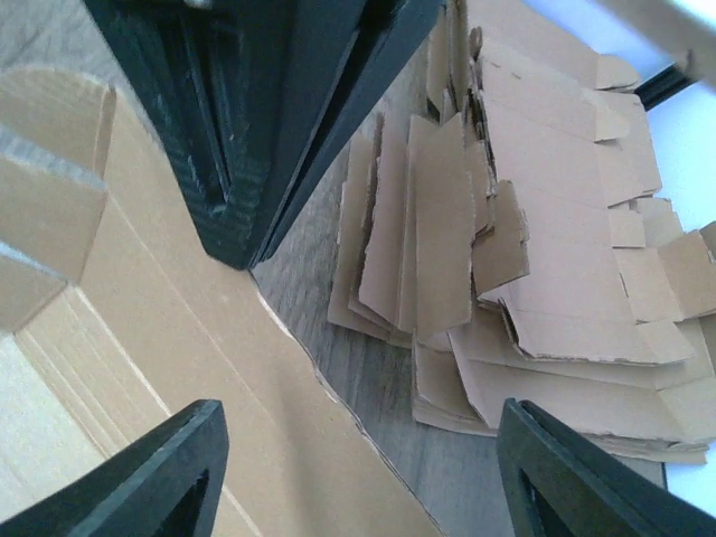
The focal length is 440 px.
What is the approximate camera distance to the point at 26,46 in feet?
0.96

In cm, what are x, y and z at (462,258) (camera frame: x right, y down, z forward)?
(7.4, -0.7, 30.2)

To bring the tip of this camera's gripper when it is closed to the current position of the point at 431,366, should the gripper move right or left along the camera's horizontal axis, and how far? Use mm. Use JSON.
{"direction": "right", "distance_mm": 56}

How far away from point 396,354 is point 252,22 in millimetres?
305

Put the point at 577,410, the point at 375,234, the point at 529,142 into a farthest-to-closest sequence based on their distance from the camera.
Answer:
the point at 529,142
the point at 577,410
the point at 375,234

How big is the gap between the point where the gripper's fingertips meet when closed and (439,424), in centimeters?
25.5

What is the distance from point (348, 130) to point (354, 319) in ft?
0.77

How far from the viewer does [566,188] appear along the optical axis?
490mm

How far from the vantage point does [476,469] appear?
0.35 meters

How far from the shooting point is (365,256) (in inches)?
12.10

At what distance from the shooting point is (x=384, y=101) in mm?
434

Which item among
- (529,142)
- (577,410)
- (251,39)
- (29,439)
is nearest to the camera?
(251,39)

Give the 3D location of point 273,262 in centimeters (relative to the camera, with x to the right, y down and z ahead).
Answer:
(-6.1, -0.5, 32.6)

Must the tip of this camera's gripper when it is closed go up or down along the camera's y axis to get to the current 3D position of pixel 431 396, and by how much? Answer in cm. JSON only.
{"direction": "down", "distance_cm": 5.8}

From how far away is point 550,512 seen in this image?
0.08 metres

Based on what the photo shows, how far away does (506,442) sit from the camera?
0.09m

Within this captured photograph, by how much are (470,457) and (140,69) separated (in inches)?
13.88

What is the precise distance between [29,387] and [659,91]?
2.658 ft

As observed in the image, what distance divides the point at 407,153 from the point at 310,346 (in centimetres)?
20.3

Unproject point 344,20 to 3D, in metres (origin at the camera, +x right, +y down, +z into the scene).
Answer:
(-0.002, -0.040, 0.069)

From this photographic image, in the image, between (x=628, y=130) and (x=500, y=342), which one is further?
(x=628, y=130)

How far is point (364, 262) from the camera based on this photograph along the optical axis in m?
0.31

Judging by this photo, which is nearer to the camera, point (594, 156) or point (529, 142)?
point (529, 142)

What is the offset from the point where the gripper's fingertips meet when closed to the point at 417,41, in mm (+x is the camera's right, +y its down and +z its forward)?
(12, -84, 0)

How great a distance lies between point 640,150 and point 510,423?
617 millimetres

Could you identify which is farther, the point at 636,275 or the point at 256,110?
the point at 636,275

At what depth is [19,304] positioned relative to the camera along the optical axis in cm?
21.8
